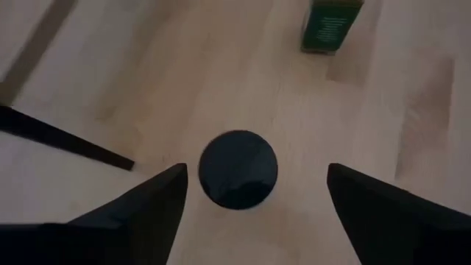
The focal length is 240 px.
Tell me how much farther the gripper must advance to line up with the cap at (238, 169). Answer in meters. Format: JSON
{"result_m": 0.017}
